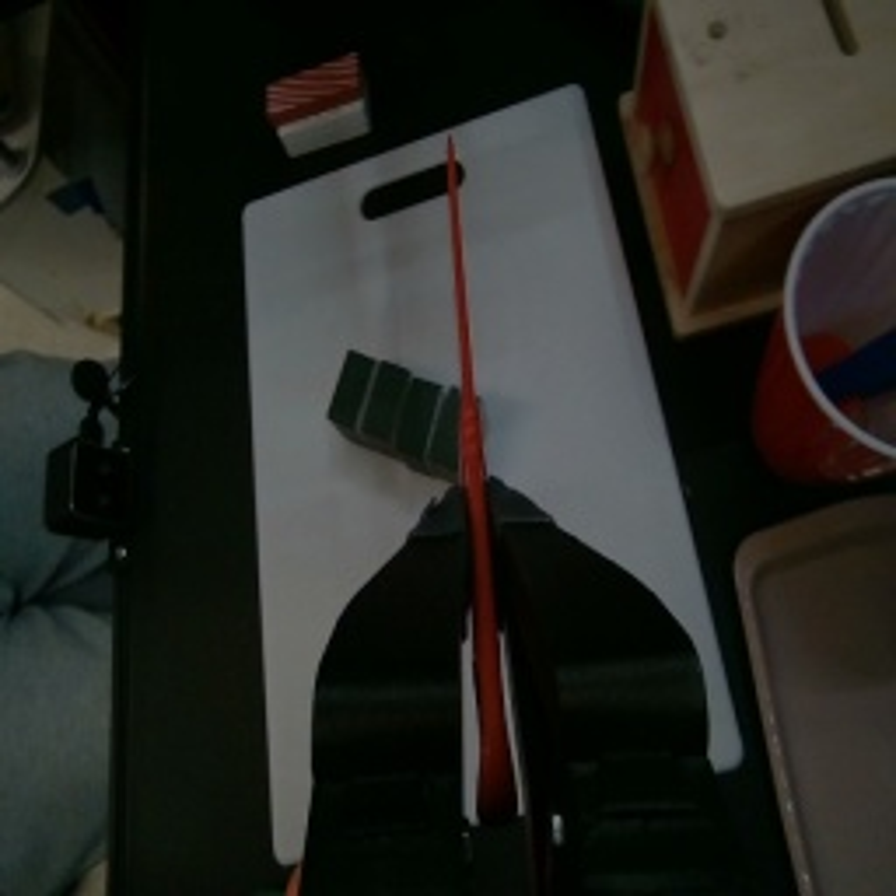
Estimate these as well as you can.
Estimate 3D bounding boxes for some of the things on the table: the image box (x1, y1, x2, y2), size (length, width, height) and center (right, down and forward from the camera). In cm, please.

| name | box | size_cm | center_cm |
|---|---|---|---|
| red and white block | [266, 52, 371, 158] | [7.5, 2.9, 3.9] | [-9.9, -19.8, 43.3] |

